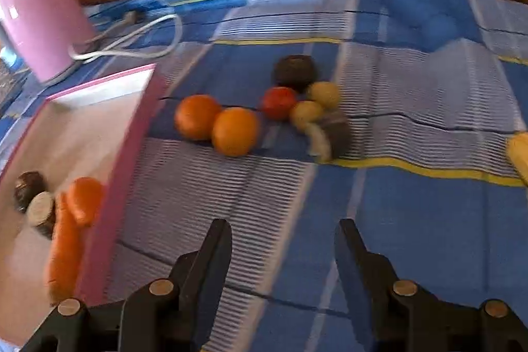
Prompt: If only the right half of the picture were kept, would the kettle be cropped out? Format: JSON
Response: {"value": "yes"}

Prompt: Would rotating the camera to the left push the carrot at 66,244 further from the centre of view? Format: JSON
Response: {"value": "no"}

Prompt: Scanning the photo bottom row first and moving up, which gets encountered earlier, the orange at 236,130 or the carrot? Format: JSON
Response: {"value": "the carrot"}

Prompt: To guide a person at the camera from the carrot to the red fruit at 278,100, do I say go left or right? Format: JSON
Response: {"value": "right"}

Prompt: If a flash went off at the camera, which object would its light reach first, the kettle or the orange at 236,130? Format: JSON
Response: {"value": "the orange"}

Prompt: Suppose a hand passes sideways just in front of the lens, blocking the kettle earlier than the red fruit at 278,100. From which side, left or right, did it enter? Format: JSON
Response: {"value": "left"}

